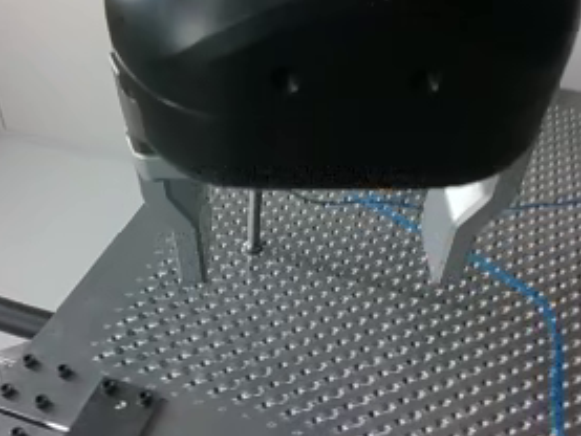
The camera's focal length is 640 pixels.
the point at (x=303, y=302) z distance from camera: 57.2 cm.
est. distance the thin upright post @ (x=254, y=221) to the point at (x=45, y=214): 125.4 cm.
the thin upright post @ (x=254, y=221) depth estimate: 60.0 cm.
the point at (x=508, y=428) depth from viewpoint: 48.4 cm.
viewer distance to the point at (x=472, y=413): 49.2 cm.
the point at (x=168, y=357) depth from viewpoint: 51.4 cm.
true distance the point at (x=303, y=302) to the point at (x=498, y=363): 17.2 cm.
the point at (x=498, y=363) depth (from camera): 53.2 cm.
